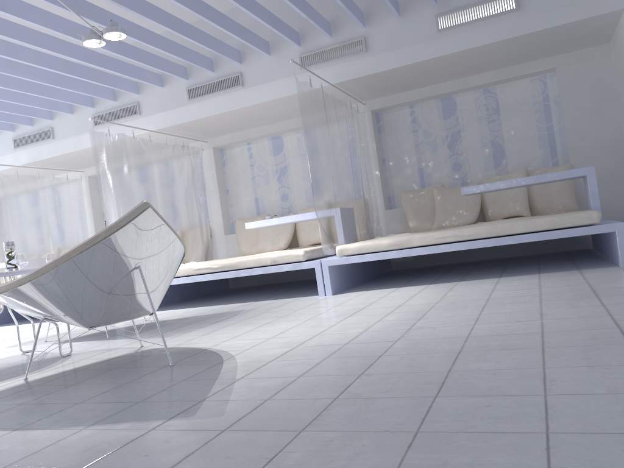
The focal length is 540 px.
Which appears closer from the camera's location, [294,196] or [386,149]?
[386,149]

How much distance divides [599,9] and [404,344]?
3.85 meters

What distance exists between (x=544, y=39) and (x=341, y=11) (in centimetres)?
194

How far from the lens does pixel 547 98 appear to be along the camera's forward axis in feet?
18.9

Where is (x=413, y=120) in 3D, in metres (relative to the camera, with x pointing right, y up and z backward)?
(1.19, 1.33, -6.34)

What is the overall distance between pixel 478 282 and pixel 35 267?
5.78 m

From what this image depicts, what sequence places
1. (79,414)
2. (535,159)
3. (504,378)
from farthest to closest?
(535,159) → (79,414) → (504,378)

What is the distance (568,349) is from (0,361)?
3.20 m

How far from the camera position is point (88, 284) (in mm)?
2407

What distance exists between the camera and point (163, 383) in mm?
2100

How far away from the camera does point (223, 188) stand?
7.30 metres

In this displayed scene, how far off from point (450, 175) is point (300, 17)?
94.5 inches

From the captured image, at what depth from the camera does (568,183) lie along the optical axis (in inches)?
215

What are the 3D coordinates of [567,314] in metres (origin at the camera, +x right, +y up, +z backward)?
(1.10, -0.35, -2.34)

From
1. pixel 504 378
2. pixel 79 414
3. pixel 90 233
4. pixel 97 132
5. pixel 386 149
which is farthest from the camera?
pixel 90 233

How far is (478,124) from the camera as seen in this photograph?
6.06 meters

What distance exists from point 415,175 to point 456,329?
13.8ft

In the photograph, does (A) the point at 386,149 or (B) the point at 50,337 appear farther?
(A) the point at 386,149

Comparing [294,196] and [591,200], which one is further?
[294,196]

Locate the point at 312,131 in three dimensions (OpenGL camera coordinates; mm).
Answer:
(3, 887, -4670)

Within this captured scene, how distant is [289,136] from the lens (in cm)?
696

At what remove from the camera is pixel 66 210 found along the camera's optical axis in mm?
7670

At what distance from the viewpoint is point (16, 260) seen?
301cm
